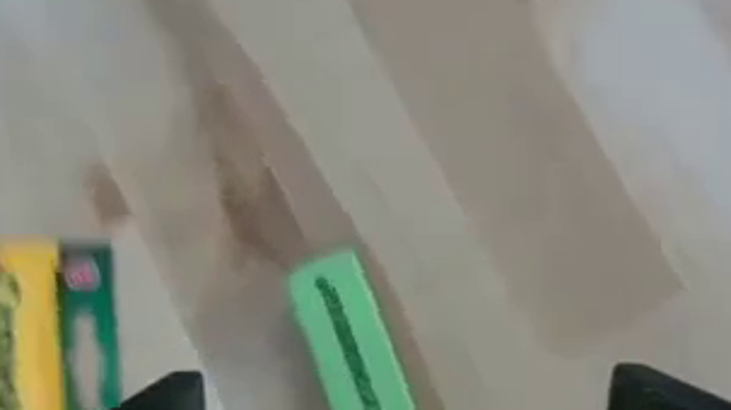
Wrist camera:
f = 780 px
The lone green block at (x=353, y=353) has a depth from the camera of 214 mm.
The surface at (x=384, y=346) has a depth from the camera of 213 mm.
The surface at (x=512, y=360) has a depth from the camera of 220 mm.
